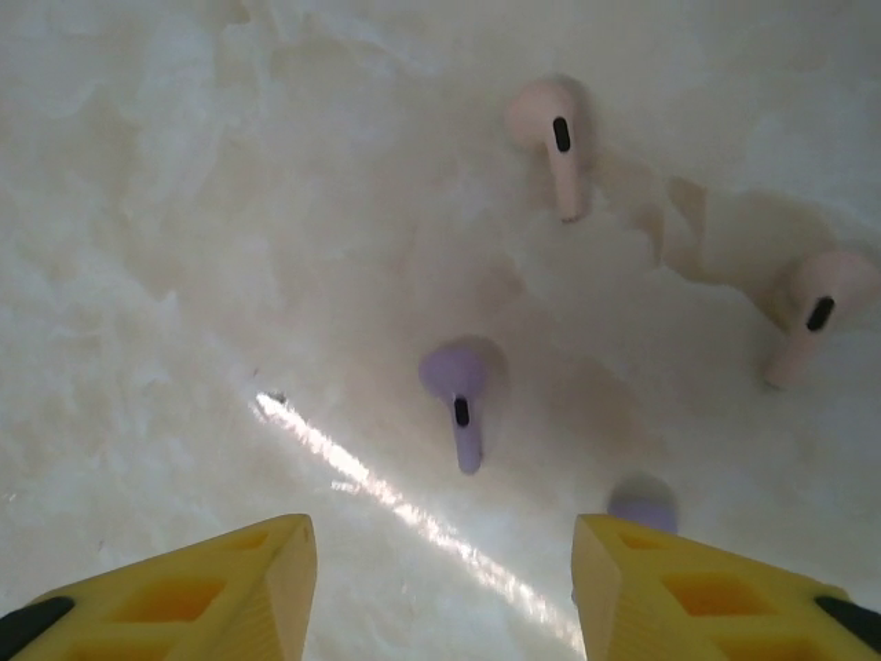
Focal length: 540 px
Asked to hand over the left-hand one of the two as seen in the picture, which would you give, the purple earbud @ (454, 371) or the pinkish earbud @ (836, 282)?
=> the purple earbud
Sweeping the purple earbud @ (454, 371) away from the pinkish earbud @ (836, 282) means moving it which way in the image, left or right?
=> left
